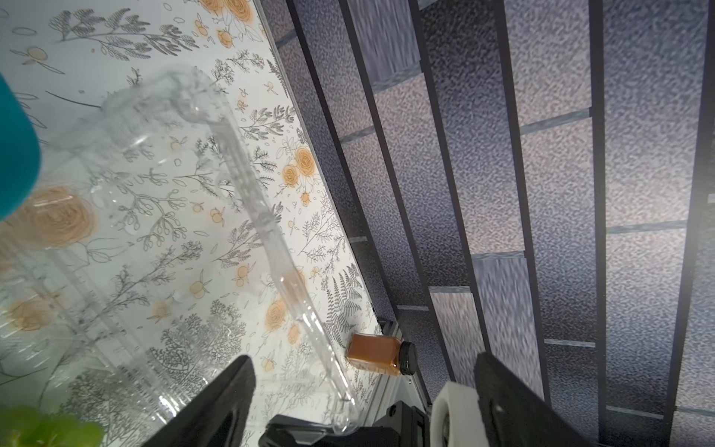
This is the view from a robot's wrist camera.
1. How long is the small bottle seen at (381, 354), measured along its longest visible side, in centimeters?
11.1 centimeters
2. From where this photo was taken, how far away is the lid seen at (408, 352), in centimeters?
36.9 centimeters
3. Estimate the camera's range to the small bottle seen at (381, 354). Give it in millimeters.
383 millimeters
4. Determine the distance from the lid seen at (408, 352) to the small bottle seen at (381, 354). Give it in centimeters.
4.2 centimeters
